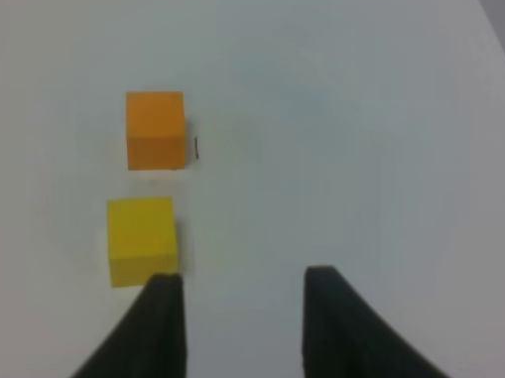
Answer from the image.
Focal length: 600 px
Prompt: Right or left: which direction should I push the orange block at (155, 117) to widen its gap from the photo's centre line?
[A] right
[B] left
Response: B

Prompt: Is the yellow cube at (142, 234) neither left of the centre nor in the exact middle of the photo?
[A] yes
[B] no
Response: B

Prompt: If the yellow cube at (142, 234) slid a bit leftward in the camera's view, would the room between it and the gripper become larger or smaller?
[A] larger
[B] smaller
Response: A

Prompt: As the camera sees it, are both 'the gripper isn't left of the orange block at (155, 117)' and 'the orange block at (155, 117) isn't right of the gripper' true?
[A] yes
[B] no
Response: A

